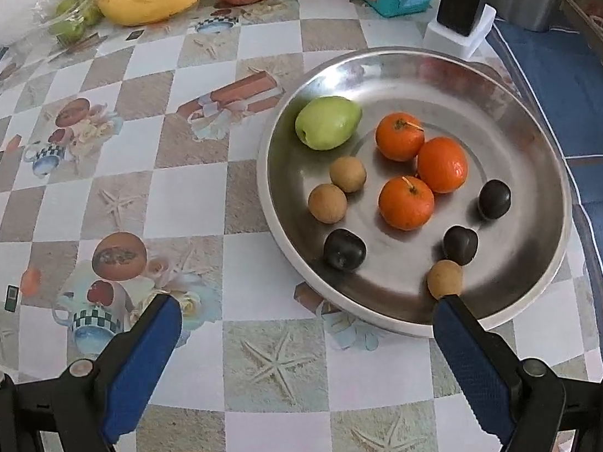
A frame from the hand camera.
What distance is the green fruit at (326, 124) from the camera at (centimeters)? About 23.7 centimeters
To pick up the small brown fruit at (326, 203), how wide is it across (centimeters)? About 2.7 centimeters
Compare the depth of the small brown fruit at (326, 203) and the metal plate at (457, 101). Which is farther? The metal plate
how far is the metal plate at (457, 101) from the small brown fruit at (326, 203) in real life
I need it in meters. About 0.162 meters
